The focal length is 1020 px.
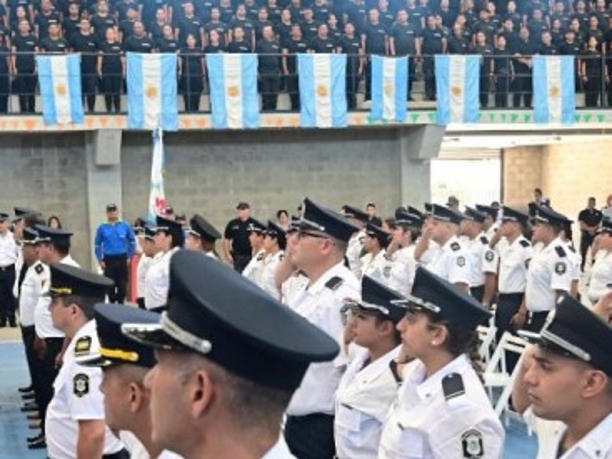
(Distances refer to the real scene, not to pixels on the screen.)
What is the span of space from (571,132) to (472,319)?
18234 mm

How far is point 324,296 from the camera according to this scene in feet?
21.2

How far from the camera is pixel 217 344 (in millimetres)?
1616

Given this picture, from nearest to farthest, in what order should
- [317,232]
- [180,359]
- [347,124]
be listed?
1. [180,359]
2. [317,232]
3. [347,124]

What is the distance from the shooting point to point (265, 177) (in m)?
19.6

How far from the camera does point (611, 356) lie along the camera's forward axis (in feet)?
9.02

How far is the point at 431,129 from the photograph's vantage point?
63.9 feet

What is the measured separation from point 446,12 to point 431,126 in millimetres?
2132

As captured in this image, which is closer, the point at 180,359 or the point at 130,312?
the point at 180,359

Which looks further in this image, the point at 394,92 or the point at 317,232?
the point at 394,92

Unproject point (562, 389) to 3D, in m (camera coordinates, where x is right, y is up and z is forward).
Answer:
(0.69, -0.44, 2.76)

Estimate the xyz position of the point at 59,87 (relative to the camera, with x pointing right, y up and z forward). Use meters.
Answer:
(-3.83, 2.16, 15.95)

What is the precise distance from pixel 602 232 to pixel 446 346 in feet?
22.3

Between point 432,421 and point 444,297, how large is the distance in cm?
56

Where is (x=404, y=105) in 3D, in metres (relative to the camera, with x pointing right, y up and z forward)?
(1.66, 2.05, 17.83)

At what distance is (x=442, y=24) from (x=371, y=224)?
9337 millimetres

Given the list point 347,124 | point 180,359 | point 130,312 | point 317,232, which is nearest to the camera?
point 180,359

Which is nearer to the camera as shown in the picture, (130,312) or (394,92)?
(130,312)

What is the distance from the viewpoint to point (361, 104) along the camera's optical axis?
17.9 metres

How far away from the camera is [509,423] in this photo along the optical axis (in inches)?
364

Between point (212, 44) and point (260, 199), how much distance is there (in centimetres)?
351

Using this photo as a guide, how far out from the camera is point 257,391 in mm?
1647

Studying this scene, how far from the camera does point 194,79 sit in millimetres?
16923
